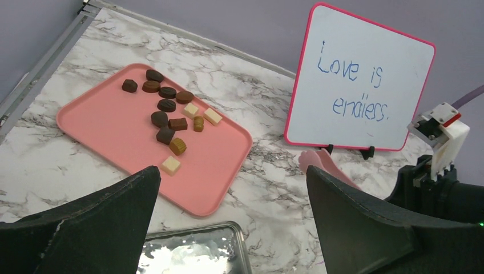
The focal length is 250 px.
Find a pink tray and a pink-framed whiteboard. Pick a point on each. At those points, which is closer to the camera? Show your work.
Pink tray: at (105, 119), depth: about 43.3 cm
Pink-framed whiteboard: at (365, 62), depth: about 57.6 cm
Compare the depths: 43.3 < 57.6
Closer to the camera: pink tray
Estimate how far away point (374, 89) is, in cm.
61.1
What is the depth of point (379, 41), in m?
0.57
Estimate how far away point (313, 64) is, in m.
0.53
